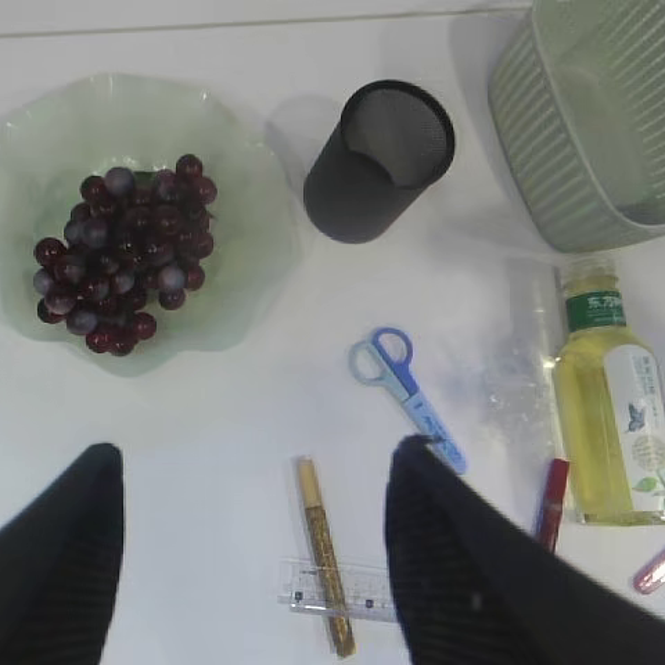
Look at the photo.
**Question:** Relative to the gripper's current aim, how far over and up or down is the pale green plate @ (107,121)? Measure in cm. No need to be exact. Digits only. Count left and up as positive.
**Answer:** [11, 2]

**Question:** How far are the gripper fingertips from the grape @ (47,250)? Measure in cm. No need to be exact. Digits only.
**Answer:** 33

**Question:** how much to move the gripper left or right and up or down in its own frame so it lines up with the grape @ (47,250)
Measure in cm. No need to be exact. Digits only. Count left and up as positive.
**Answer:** [13, -4]

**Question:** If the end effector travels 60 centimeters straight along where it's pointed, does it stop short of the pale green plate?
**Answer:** Nope.

